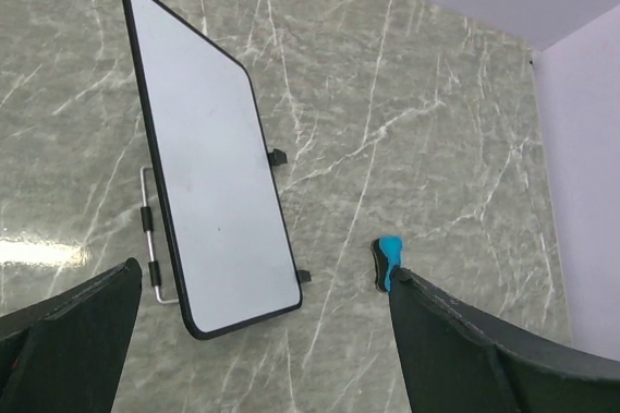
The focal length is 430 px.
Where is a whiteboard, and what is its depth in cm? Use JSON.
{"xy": [233, 265], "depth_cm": 37.3}
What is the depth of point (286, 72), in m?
0.579
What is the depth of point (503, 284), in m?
0.664
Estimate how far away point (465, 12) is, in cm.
76.9
